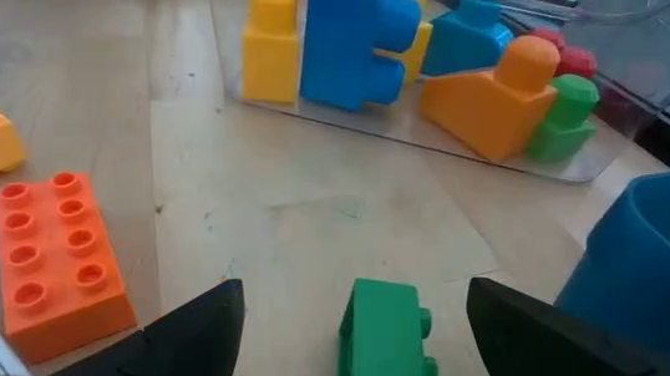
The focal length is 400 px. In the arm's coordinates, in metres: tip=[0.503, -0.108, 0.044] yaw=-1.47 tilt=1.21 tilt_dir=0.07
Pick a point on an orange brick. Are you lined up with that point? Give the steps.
Orange brick: at (54, 268)
Going straight down, the gripper lands at: (350, 309)
Offset right in the picture ≈ -0.092 m
Offset up in the picture ≈ 0.014 m
Picture right, in the arm's axes = (cos(yaw), sin(yaw)) = (cos(-1.47), sin(-1.47)) = (0.101, -0.995)
Picture up, in the arm's axes = (-sin(yaw), cos(yaw)) = (0.995, 0.101)
Move = offset right × picture right + offset up × picture up = -0.092 × (0.101, -0.995) + 0.014 × (0.995, 0.101) = (0.005, 0.093) m
Goal = tip + move = (0.503, -0.108) + (0.005, 0.093) = (0.508, -0.015) m
Length of the move = √(0.005² + 0.093²) = 0.093 m
Lined up (within 0.02 m)? 0.093 ≥ 0.02, so no
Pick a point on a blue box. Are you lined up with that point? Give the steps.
Blue box: at (650, 235)
Going straight down, the gripper lands at: (350, 309)
Offset right in the picture ≈ 0.070 m
Offset up in the picture ≈ 0.002 m
Picture right, in the arm's axes = (cos(yaw), sin(yaw)) = (cos(-1.47), sin(-1.47)) = (0.101, -0.995)
Picture up, in the arm's axes = (-sin(yaw), cos(yaw)) = (0.995, 0.101)
Move = offset right × picture right + offset up × picture up = 0.070 × (0.101, -0.995) + 0.002 × (0.995, 0.101) = (0.009, -0.069) m
Goal = tip + move = (0.503, -0.108) + (0.009, -0.069) = (0.512, -0.177) m
Length of the move = √(0.009² + (-0.069)²) = 0.070 m
Lined up (within 0.02 m)? 0.070 ≥ 0.02, so no
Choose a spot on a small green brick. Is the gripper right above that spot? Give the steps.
Small green brick: at (385, 354)
Going straight down, the gripper lands at: (350, 309)
Offset right in the picture ≈ 0.009 m
Offset up in the picture ≈ -0.013 m
Picture right, in the arm's axes = (cos(yaw), sin(yaw)) = (cos(-1.47), sin(-1.47)) = (0.101, -0.995)
Picture up, in the arm's axes = (-sin(yaw), cos(yaw)) = (0.995, 0.101)
Move = offset right × picture right + offset up × picture up = 0.009 × (0.101, -0.995) + (-0.013) × (0.995, 0.101) = (-0.012, -0.010) m
Goal = tip + move = (0.503, -0.108) + (-0.012, -0.010) = (0.491, -0.118) m
Length of the move = √((-0.012)² + (-0.010)²) = 0.016 m
Lined up (within 0.02 m)? 0.016 < 0.02, so yes
